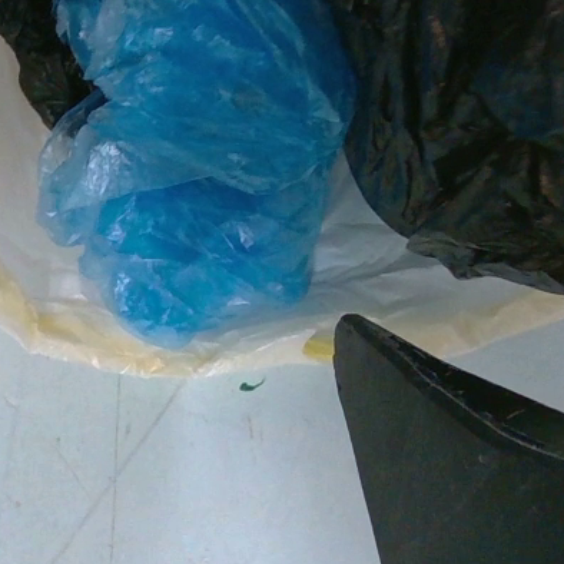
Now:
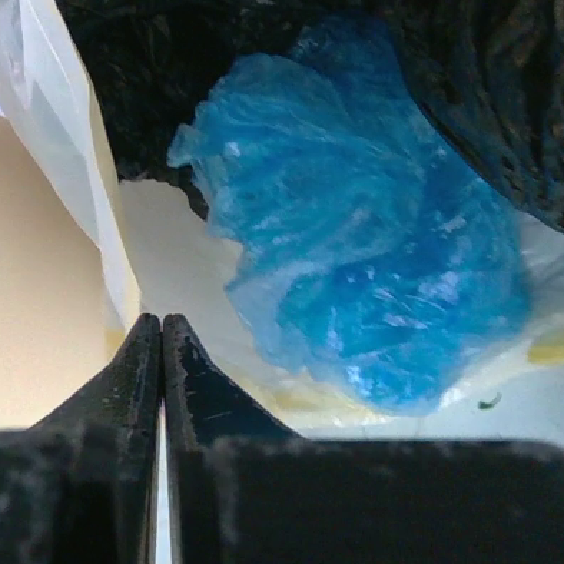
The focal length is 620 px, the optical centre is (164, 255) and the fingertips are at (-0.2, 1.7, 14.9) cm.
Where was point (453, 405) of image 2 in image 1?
[216, 377]
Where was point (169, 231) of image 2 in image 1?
out of view
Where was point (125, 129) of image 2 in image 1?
out of view
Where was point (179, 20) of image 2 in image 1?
out of view
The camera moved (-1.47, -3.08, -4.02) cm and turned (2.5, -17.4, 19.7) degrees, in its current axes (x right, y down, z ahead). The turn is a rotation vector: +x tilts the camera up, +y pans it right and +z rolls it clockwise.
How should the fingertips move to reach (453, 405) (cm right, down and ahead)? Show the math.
Match in image 1: (216, 377)
Lens distortion: small
With the camera's turn undone = (216, 377) rotated by (-2.5, 17.4, -19.7) degrees = (463, 355)
Parallax in y = 355 − 405 = -50 px
Pixels from centre = 355 − 255 = 100 px
Depth = (focal length × move down − pixels from centre × move ahead) / parallax = (620 × (-3.08) − 100 × (-4.02)) / (-50) = (-1909.6 − (-402)) / (-50) = -1507.6 / (-50) = 30.2 cm
Right of the camera ≈ 14.2 cm
Down from the camera ≈ 7.4 cm
Offset = (right, down, depth) − fingertips = (14.2, 7.4, 30.2) − (-0.2, 1.7, 14.9) = (14.4, 5.7, 15.3) cm
Would closing now pinch that exact spot? no
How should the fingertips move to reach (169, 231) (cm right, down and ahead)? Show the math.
Match in image 1: out of view, so can't triangulate
Estimated depth ≈ 34.7 cm
Right of the camera = (x − centre x) × depth / focal length = (169 − 164) × 34.7 / 620 = 0.3 cm
Down from the camera = (y − centre y) × depth / focal length = (231 − 255) × 34.7 / 620 = -1.3 cm
Offset = (right, down, depth) − fingertips = (0.3, -1.3, 34.7) − (-0.2, 1.7, 14.9) = (0.5, -3.0, 19.8) cm
Would closing now pinch that exact spot? no
